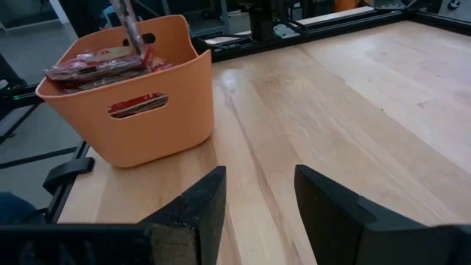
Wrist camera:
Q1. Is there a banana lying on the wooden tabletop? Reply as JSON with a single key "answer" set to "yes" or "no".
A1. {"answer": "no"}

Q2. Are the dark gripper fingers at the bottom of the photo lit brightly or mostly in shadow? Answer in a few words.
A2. mostly in shadow

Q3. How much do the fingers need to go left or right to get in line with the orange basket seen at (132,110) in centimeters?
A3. It's 12.3 centimeters left.

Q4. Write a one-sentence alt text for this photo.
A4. A robot gripper reaches over a light wooden table with an orange basket of packaged items near its edge.

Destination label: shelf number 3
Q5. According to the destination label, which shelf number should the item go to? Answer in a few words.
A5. shelf number 3

